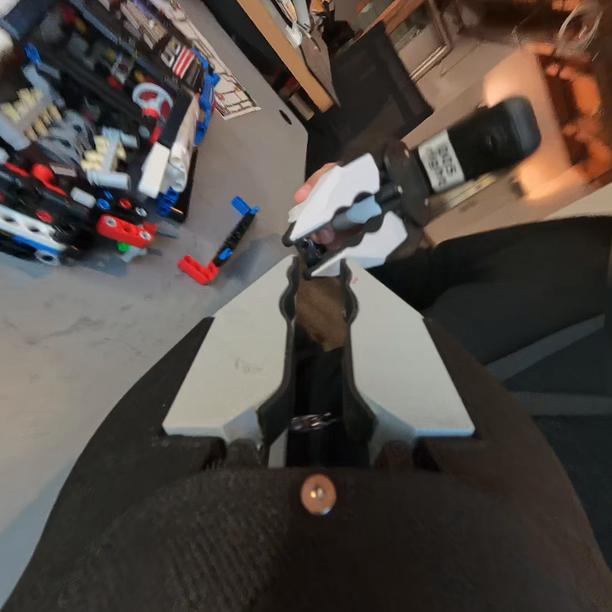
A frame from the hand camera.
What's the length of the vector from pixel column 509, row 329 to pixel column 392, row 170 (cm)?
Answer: Just about 15.2 centimetres.
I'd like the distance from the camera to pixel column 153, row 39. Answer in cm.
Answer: Depth: 17.4 centimetres.
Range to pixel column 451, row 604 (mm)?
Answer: It's about 41 millimetres away.
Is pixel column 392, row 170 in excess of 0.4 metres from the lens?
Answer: No
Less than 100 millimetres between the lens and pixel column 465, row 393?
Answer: Yes
